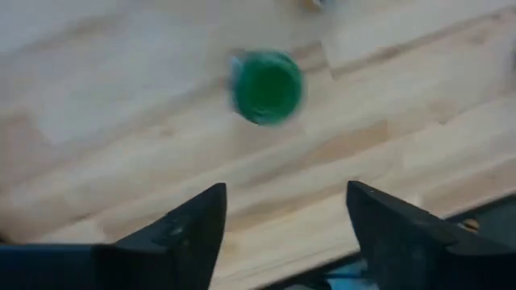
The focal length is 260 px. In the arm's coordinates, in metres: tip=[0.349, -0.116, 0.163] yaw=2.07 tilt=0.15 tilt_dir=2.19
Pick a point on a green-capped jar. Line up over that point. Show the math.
Green-capped jar: at (268, 87)
Going straight down, the gripper lands at: (246, 112)
Error right in the picture ≈ 0.004 m
Error up in the picture ≈ 0.037 m
Picture right, in the arm's axes = (cos(yaw), sin(yaw)) = (cos(2.07), sin(2.07)) = (-0.479, 0.878)
Picture up, in the arm's axes = (-sin(yaw), cos(yaw)) = (-0.878, -0.479)
Move = error right × picture right + error up × picture up = 0.004 × (-0.479, 0.878) + 0.037 × (-0.878, -0.479) = (-0.034, -0.014) m
New position = tip + move = (0.349, -0.116) + (-0.034, -0.014) = (0.315, -0.130) m
Distance to move = √((-0.034)² + (-0.014)²) = 0.037 m
Already lined up (within 0.02 m)? 0.037 ≥ 0.02, so no
